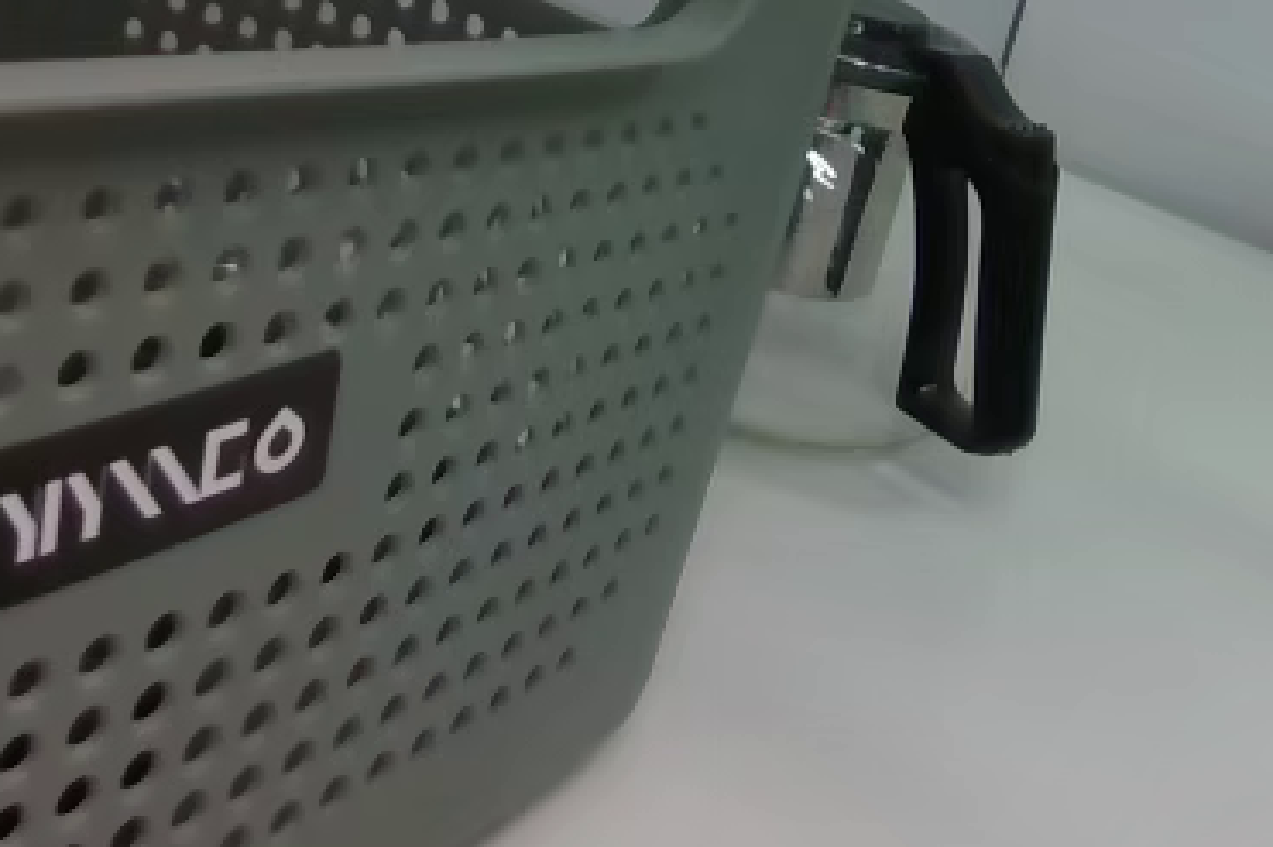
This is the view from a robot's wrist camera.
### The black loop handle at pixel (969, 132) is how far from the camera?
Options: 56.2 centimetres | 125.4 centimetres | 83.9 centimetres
56.2 centimetres

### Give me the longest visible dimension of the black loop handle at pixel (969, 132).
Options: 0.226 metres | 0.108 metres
0.108 metres

